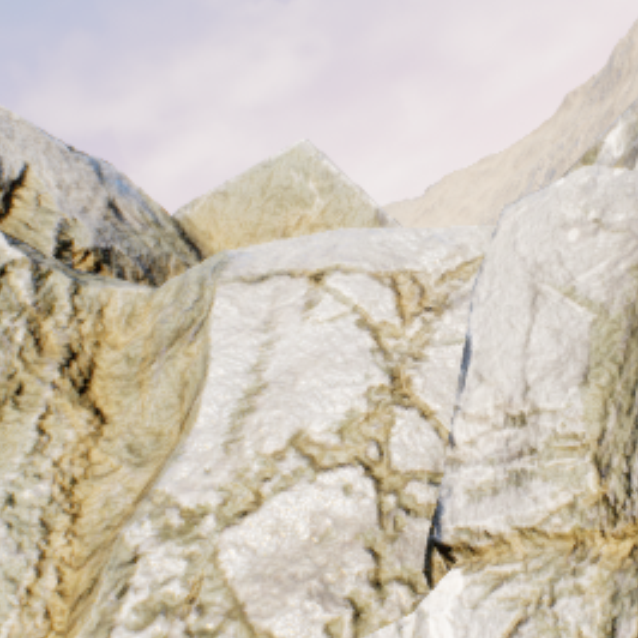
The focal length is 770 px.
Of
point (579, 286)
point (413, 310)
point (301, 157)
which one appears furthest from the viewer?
point (301, 157)

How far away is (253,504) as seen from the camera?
24.4ft

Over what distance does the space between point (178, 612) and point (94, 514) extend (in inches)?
66.5

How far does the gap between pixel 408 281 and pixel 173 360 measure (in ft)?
9.06

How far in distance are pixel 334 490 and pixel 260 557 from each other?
2.86 ft

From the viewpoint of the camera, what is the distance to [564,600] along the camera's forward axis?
470 cm

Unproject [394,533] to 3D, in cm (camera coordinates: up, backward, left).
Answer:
(-200, -723, -75)

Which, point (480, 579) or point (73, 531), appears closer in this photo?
point (480, 579)

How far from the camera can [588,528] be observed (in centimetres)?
490

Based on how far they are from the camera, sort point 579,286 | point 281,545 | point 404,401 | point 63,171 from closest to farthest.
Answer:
point 579,286 < point 281,545 < point 404,401 < point 63,171

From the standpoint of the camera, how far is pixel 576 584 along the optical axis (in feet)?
15.5

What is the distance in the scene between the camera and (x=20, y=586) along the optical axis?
7387 millimetres

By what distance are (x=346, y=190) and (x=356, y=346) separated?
696cm

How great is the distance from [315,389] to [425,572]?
2177 mm

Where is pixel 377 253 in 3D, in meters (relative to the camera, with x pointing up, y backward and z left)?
(0.80, -9.30, -0.77)

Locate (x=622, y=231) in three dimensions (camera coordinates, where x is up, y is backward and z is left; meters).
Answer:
(0.69, -5.64, -2.38)

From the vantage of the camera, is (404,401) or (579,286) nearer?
(579,286)

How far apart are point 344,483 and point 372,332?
1.80m

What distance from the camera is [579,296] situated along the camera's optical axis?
18.6 ft

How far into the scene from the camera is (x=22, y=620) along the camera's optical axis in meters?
7.19

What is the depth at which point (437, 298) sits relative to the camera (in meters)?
8.95

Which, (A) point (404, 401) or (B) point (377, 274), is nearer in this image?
(A) point (404, 401)

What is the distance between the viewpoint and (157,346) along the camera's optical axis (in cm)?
938
